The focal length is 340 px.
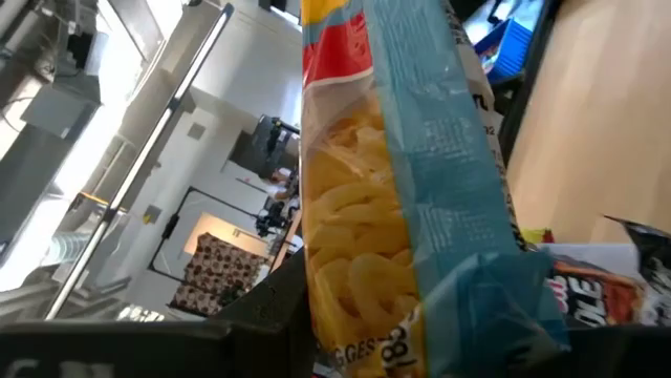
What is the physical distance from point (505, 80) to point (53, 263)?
157.77 inches

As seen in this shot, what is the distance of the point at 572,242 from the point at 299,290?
365 millimetres

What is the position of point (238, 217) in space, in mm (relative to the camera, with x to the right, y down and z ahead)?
(-1176, 303, 3998)

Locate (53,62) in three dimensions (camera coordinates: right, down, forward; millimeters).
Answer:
(-2245, -1022, 2651)

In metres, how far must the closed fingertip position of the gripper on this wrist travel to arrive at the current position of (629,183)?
0.33

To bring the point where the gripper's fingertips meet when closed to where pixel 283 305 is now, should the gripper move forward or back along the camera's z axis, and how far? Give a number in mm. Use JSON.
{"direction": "back", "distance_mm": 45}

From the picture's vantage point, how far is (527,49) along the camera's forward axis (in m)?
0.61

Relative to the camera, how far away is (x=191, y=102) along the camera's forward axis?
13.125 feet

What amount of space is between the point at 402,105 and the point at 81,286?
4776 mm

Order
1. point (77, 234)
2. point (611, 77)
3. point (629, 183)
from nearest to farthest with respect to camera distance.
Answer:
point (629, 183), point (611, 77), point (77, 234)

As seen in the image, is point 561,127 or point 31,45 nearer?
point 561,127

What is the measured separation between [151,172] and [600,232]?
14.483 feet

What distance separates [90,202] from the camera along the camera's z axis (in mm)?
3601

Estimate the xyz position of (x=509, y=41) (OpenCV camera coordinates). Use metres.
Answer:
(0.312, -0.275, 0.616)

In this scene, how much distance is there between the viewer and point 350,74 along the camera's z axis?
70 mm

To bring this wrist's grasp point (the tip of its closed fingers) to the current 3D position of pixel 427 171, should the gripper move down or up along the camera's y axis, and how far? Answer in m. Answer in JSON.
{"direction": "up", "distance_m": 0.022}

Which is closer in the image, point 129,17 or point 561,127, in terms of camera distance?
point 561,127

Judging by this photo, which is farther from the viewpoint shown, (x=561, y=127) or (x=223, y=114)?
(x=223, y=114)

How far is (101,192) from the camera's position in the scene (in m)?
3.75

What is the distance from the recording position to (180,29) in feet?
12.28

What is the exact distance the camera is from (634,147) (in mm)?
320

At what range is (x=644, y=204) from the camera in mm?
290

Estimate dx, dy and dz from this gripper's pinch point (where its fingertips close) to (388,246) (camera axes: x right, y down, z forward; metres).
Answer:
(-0.002, -0.010, -0.053)

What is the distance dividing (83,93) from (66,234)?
1402 mm

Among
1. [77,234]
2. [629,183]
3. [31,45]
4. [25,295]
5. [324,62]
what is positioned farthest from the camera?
[77,234]

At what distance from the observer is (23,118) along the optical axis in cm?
257.1
